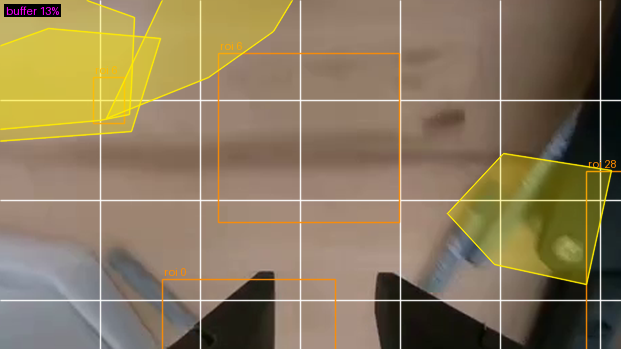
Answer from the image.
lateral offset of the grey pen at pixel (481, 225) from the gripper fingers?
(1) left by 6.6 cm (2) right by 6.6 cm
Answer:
(2)
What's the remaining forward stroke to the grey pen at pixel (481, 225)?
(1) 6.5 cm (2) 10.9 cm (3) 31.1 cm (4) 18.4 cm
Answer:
(1)
